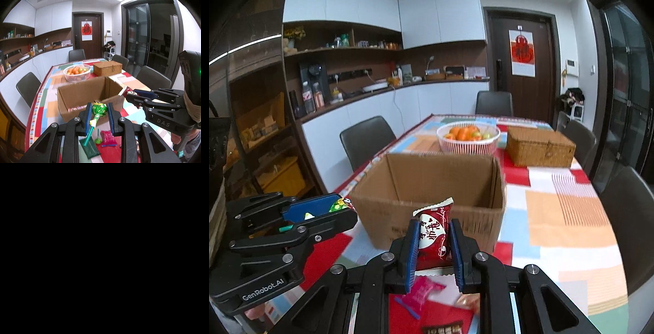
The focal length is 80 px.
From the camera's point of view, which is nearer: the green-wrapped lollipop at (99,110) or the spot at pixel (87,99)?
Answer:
green-wrapped lollipop at (99,110)
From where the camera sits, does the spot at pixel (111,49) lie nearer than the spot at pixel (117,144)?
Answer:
no
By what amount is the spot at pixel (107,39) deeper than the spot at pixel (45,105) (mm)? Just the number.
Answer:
1779
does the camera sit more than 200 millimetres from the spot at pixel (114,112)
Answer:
no
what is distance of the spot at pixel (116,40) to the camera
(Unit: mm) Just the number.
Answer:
2010
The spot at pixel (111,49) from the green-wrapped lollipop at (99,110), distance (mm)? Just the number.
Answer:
2336
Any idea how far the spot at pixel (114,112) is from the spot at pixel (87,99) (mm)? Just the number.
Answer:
310
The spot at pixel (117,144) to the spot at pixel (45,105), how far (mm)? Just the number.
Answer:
454
